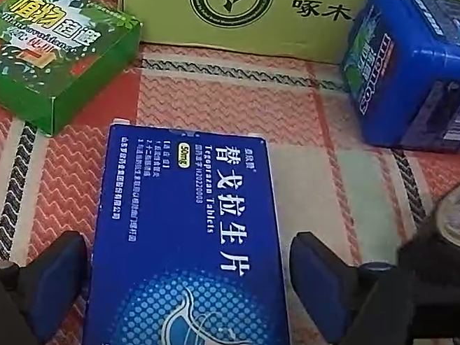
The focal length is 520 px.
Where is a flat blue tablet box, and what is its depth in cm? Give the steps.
Location: (189, 245)
Opposite edges: (90, 262), (280, 250)
Size in pixels = √((280 - 90)² + (262 - 250)²) = 190 px
Physical size ≈ 5.3 cm
Distance from the camera = focal length · physical size / size in pixels = 520 · 5.3 / 190 = 14.5 cm
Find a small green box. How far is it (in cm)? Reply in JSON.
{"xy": [52, 49], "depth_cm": 20.3}
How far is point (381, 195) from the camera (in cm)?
19.6
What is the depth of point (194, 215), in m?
0.149
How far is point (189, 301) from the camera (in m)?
0.127
